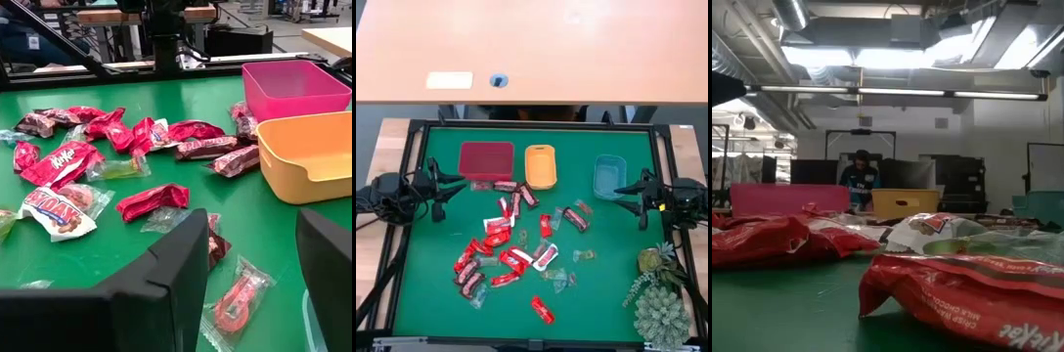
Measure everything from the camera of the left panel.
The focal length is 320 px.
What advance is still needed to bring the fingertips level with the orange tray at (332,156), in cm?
30.2 cm
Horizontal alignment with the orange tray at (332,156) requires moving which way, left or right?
Right
